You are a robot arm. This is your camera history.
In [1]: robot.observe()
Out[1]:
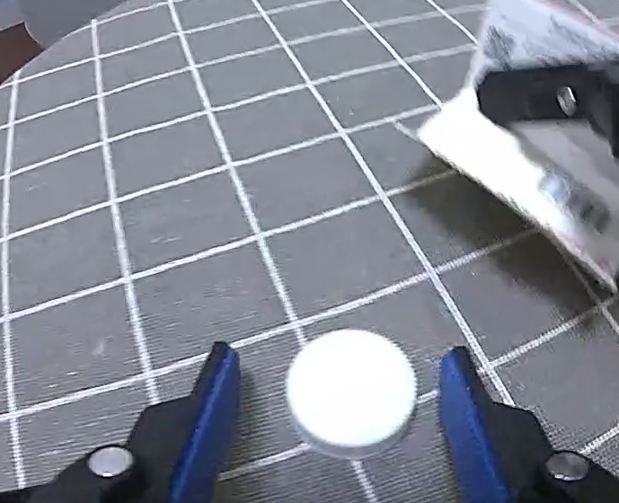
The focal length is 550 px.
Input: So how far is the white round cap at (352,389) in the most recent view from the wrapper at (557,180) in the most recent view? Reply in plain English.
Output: Roughly 3.3 in in a straight line.
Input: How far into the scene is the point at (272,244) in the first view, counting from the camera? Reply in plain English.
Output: Roughly 6.4 in.
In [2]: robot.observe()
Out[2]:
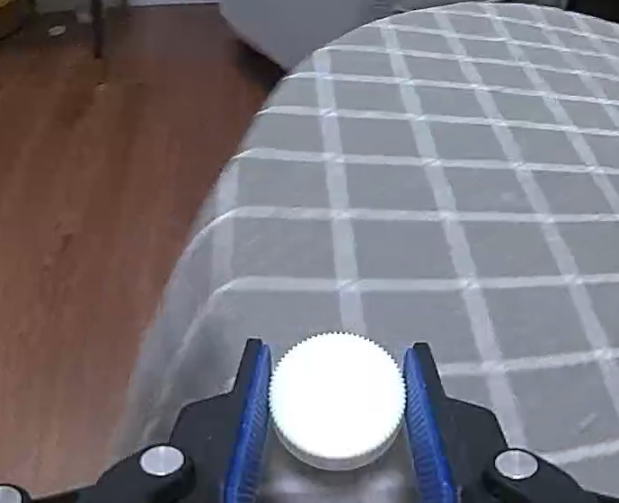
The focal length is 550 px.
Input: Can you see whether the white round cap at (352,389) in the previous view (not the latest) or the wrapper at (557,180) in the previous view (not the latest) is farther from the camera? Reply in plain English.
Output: I'd go with the wrapper.
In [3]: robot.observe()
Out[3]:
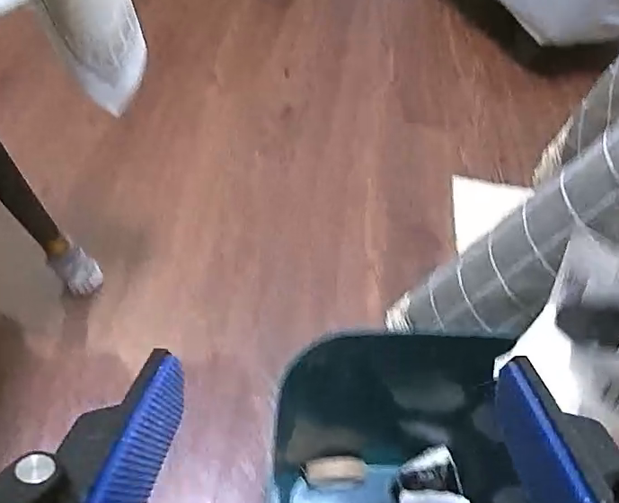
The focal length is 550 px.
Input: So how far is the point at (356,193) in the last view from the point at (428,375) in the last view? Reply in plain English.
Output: About 17.9 in, straight-line.
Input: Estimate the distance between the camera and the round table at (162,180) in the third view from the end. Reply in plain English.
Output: Approximately 7.1 in.
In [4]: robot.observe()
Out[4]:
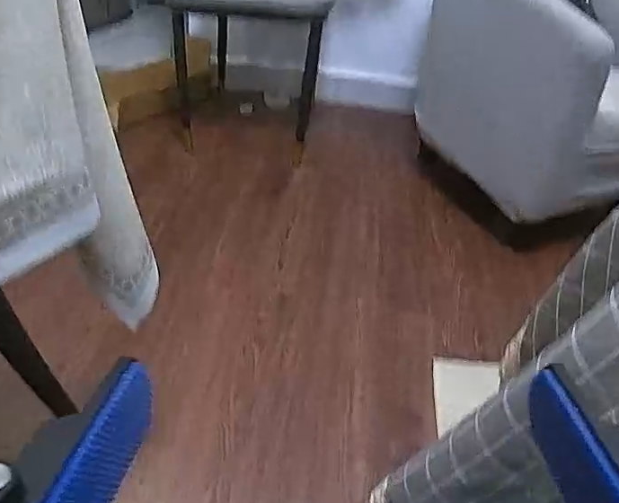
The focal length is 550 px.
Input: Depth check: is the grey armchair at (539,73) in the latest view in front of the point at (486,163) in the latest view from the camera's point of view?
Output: Yes.
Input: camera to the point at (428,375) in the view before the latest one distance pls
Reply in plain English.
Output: Approximately 16.1 in.
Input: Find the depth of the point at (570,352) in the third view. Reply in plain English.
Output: About 7.8 in.
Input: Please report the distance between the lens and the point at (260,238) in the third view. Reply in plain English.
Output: It's about 29.9 in away.
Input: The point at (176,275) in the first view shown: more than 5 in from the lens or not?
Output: Yes.
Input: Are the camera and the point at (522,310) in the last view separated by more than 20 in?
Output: Yes.
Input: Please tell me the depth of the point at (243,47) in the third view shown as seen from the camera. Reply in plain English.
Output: Somewhere near 40.8 in.
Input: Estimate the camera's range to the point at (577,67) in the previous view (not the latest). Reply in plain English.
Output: 44.2 in from the camera.
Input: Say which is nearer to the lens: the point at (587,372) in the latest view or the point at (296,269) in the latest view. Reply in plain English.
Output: That's the point at (587,372) in the latest view.
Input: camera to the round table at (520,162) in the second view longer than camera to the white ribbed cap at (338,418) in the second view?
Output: Yes.
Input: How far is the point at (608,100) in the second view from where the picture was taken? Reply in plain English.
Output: It's 11.0 in away.
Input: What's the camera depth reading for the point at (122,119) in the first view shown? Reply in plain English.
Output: It's 7.9 in away.
